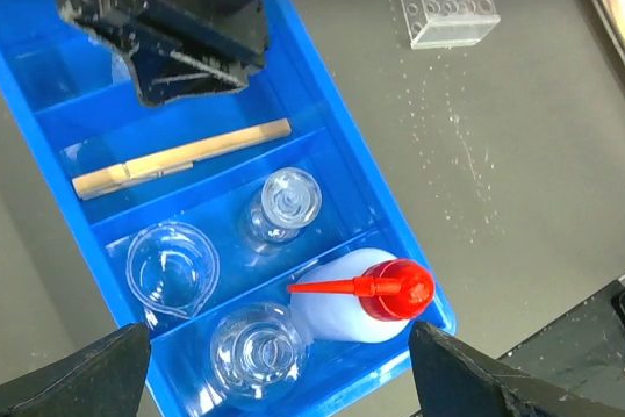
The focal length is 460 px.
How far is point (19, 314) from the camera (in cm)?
32.7
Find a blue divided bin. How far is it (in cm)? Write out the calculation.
Pixel: (80, 117)
Edge pixels: (78, 243), (347, 110)
Apparent span = √((347 - 78)² + (243 - 110)²) = 300 px
Actual span ≈ 19.5 cm
Depth = focal length × actual span / apparent span = 460 × 19.5 / 300 = 29.9 cm
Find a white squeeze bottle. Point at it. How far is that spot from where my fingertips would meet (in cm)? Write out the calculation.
Where the fingertips would meet: at (277, 334), depth ≈ 14.9 cm
White squeeze bottle: at (363, 297), depth ≈ 24.8 cm
Forward = object depth - fingertip depth = 24.8 - 14.9 = 9.9 cm
Right of the fingertips ≈ 4.7 cm
Down from the fingertips ≈ -0.7 cm
Total distance = √(forward² + right² + down²) = √(9.9² + 4.7² + (-0.7)²) = 11.0 cm
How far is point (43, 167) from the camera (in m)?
0.262
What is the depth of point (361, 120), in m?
0.412
